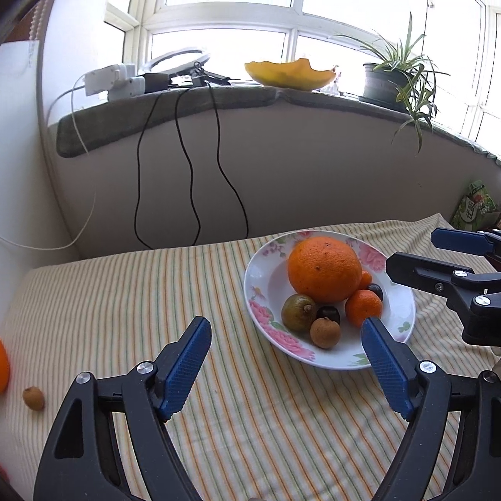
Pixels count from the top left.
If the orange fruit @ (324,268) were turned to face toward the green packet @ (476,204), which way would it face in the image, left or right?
right
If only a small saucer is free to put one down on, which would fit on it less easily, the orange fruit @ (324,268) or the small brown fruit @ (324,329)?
the orange fruit
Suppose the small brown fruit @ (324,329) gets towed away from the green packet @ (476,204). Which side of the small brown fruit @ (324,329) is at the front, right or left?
left
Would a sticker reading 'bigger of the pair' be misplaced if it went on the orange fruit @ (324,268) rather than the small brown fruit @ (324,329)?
no
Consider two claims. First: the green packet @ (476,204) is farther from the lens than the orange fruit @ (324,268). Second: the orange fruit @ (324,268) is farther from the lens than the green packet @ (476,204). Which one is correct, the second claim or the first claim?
the first claim
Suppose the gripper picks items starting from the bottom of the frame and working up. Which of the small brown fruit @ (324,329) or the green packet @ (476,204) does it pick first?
the small brown fruit
